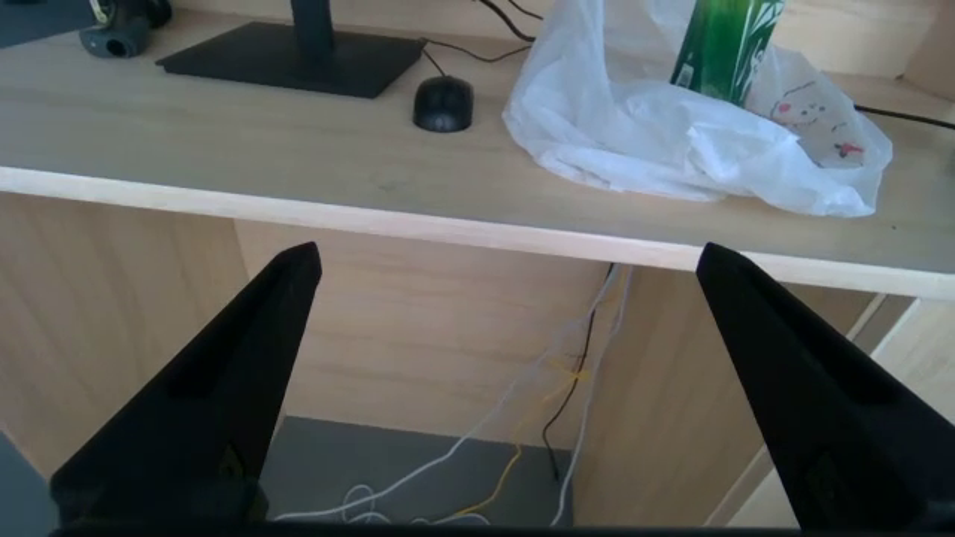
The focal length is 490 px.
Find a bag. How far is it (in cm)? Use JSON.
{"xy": [655, 121], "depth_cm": 30.1}
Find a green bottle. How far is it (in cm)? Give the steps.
Position in the image: (728, 36)
Endpoints: (686, 28), (762, 54)
Size in the image = √((762 − 686)² + (54 − 28)²) = 80 px
Actual size ≈ 6.0 cm
Distance = focal length × actual size / size in the image = 490 × 6.0 / 80 = 36.8 cm
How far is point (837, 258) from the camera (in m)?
0.297
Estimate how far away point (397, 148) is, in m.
0.373
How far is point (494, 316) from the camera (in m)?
0.938
